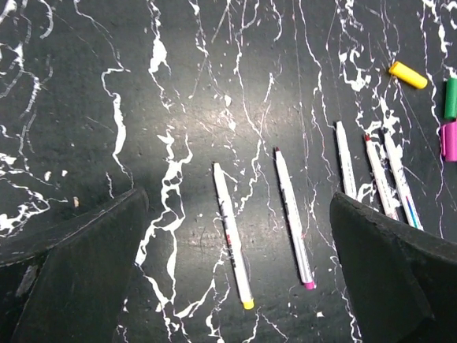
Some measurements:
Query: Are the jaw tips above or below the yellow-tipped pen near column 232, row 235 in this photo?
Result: above
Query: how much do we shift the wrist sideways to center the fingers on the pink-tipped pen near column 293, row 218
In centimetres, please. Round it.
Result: right 5 centimetres
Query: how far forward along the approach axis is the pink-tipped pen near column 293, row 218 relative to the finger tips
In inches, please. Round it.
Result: 2 inches
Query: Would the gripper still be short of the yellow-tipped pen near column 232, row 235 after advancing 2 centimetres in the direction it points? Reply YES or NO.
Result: YES
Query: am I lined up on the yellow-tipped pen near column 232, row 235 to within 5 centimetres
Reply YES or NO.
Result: NO
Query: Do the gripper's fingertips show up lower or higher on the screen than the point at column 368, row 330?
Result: higher
